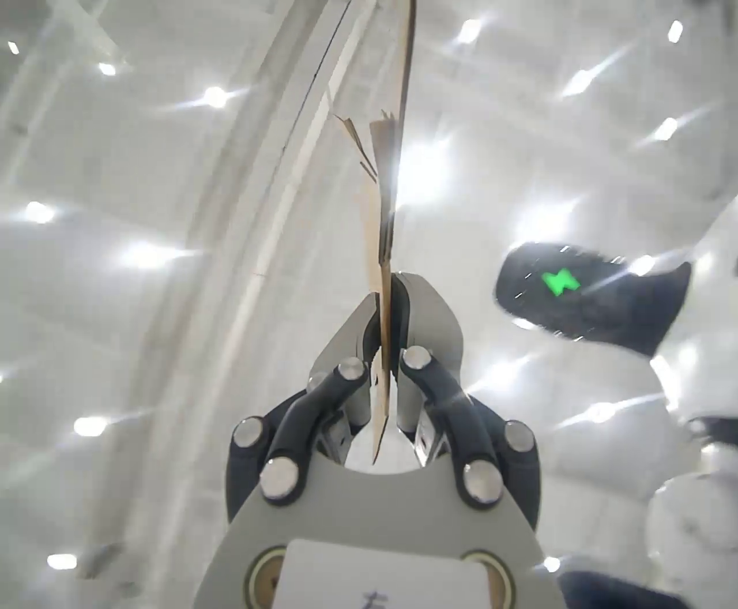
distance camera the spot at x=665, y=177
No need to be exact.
Roughly 3.1 m.
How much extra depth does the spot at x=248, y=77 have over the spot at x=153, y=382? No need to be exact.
About 0.4 m.
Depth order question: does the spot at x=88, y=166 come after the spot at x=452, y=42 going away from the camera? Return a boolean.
false
